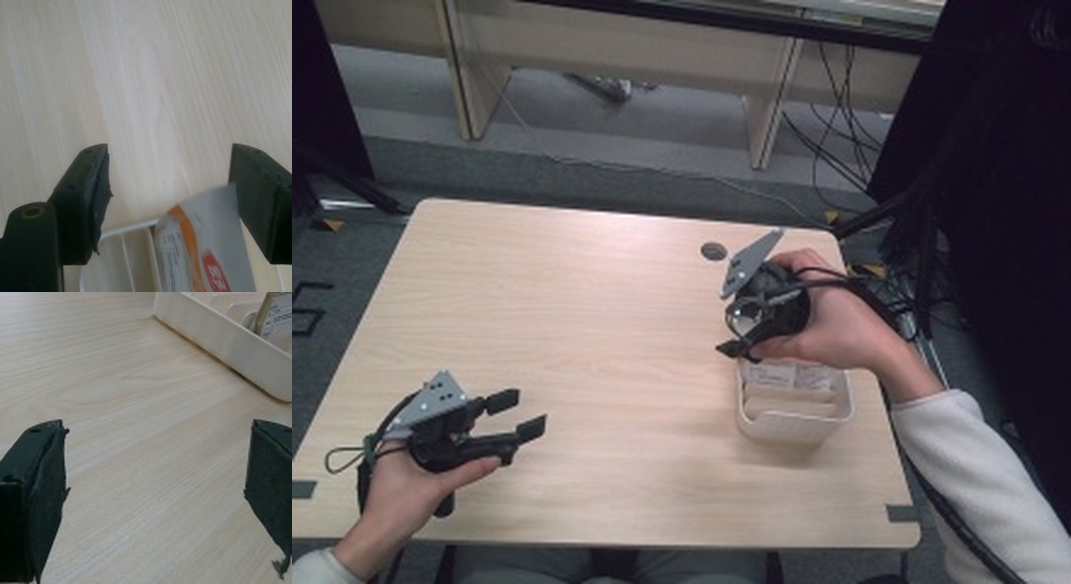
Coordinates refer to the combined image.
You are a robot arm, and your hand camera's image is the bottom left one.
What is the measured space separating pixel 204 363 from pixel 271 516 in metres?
0.321

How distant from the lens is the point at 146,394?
1.035 ft

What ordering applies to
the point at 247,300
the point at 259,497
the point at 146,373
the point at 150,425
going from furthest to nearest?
the point at 247,300
the point at 146,373
the point at 150,425
the point at 259,497

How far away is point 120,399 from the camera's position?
0.299m

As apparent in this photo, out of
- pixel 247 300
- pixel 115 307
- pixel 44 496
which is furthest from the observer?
pixel 115 307

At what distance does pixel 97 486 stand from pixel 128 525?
0.107 feet

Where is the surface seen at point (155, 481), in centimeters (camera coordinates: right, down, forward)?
(0.6, 2.9, 24.1)

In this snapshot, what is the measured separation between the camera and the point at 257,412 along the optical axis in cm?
34.6

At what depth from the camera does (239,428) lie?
1.039 feet

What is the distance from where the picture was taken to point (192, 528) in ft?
0.722

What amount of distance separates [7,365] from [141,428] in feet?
0.417

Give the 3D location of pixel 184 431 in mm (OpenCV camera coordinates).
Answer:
(31, -6, 291)

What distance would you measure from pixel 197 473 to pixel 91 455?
7.8 cm

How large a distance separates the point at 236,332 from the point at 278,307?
0.150 feet

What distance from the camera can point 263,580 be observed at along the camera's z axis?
208 mm

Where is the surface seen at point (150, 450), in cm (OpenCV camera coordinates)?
(0.3, 0.9, 26.3)

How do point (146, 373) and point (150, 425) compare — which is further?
point (146, 373)

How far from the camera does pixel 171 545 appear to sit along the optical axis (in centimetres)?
20.7

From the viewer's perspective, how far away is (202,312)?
1.262 ft

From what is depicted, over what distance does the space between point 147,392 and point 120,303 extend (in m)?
0.204

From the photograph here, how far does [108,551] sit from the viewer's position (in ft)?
0.633

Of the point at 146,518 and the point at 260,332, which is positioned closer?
the point at 146,518

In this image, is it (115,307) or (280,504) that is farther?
(115,307)
